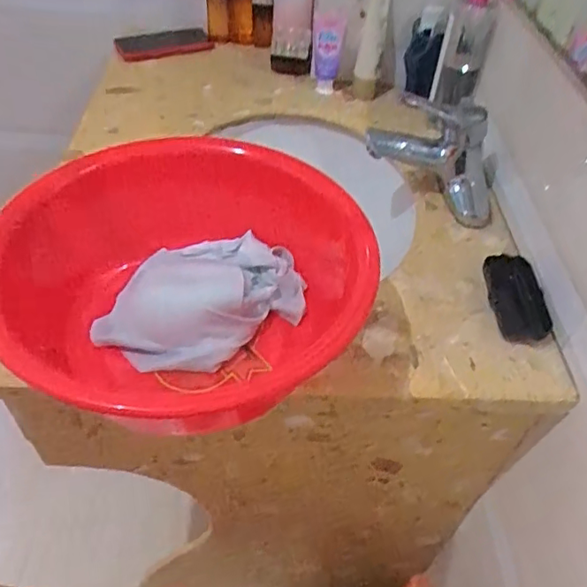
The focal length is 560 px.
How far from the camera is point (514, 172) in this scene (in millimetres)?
767

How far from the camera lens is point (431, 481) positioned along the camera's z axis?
0.716 metres

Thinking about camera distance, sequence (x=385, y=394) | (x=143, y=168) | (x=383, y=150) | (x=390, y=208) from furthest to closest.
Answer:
(x=390, y=208) > (x=383, y=150) > (x=143, y=168) > (x=385, y=394)

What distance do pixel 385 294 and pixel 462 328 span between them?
0.087 metres

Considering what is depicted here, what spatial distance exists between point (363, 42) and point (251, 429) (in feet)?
2.113

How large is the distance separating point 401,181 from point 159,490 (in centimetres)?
94.7

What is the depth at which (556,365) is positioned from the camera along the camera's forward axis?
55.4 cm

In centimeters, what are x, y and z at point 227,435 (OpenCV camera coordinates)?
(-7.3, 15.8, 62.0)

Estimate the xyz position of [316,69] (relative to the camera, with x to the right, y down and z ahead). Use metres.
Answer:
(0.039, -0.377, 0.936)

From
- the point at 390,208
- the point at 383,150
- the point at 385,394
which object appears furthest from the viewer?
the point at 390,208

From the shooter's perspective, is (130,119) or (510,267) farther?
(130,119)

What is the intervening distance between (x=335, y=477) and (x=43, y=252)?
437 millimetres

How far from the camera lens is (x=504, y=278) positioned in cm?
62.4

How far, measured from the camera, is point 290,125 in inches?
35.99

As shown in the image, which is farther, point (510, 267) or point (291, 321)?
point (510, 267)

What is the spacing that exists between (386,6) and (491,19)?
16.9 cm

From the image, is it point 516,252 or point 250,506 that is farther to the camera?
point 250,506

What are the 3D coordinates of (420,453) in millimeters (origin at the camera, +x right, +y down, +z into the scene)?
(150, 190, 660)

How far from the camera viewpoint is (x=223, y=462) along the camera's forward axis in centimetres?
66.4

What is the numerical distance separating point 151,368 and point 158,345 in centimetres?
2.2

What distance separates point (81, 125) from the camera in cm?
88.7

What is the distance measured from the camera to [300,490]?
0.731 meters

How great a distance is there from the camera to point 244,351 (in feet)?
1.729
